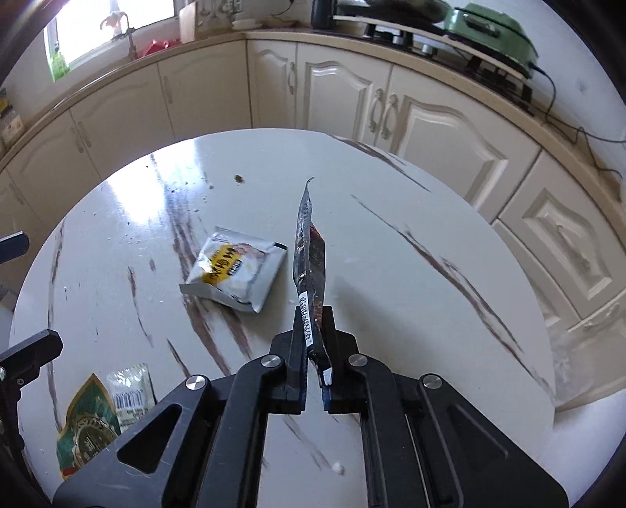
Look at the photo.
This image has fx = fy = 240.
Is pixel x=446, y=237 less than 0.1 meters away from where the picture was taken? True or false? False.
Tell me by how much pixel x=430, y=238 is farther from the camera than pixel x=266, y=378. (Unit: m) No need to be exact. 0.12
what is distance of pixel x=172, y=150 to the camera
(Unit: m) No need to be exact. 0.24
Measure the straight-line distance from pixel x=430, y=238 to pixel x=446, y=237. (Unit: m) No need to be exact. 0.02
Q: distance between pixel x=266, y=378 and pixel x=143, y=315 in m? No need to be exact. 0.12
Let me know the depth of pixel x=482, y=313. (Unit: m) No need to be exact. 0.15
